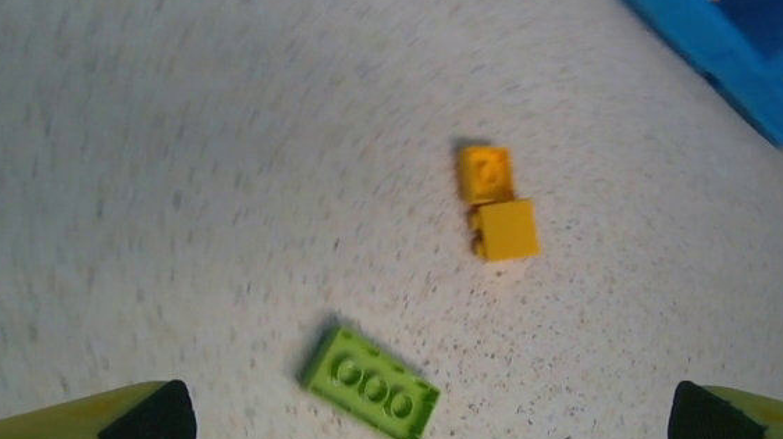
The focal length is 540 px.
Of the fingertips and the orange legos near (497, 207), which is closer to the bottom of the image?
The fingertips
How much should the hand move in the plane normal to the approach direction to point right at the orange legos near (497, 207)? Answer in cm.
3.5 cm to the right, then 5.9 cm down
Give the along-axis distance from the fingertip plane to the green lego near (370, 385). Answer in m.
0.117 m
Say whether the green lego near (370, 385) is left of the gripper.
Yes
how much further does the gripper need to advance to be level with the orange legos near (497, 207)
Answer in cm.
19.9 cm
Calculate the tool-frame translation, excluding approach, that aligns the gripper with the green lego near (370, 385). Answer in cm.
2.8 cm to the left, then 11.0 cm down
